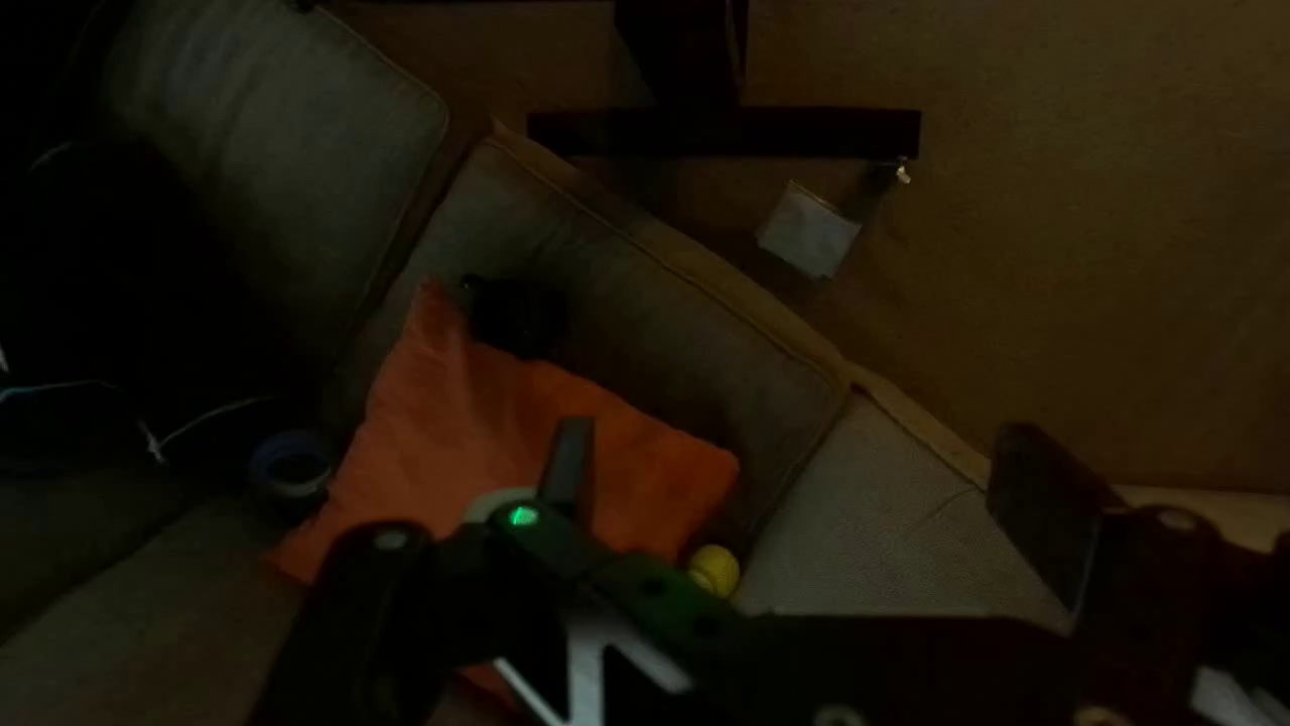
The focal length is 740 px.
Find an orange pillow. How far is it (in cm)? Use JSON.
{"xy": [432, 433], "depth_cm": 76.0}
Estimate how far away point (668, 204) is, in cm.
130.9
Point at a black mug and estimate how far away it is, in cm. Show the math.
Location: (515, 315)
Edge pixels: (468, 314), (567, 321)
Size in pixels = √((567 - 468)² + (321 - 314)²) = 99 px
Actual size ≈ 11.9 cm
Depth = focal length · actual size / size in pixels = 740 · 11.9 / 99 = 88.9 cm
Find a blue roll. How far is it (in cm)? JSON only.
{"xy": [291, 465], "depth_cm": 86.4}
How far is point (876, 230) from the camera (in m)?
1.26
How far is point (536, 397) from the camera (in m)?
0.79
